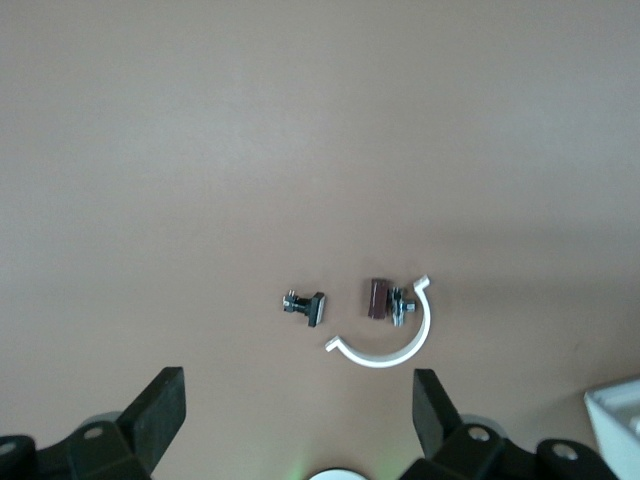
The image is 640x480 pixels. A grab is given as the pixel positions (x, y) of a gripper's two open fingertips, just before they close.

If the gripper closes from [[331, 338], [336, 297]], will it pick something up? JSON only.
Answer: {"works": false, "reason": "misses"}

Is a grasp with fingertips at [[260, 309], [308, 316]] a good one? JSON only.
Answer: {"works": false, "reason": "finger_hits_object"}

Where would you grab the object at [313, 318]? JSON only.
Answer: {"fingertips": [[307, 328], [312, 285]]}

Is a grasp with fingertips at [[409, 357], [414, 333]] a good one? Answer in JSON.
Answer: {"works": false, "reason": "finger_hits_object"}

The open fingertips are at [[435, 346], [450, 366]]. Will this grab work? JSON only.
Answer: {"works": false, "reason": "misses"}

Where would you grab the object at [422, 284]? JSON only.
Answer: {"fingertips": [[404, 334], [418, 355]]}

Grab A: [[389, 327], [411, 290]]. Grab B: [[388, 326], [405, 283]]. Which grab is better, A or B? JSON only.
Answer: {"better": "B", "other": "blocked"}

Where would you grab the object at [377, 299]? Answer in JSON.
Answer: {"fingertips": [[380, 274], [392, 326]]}

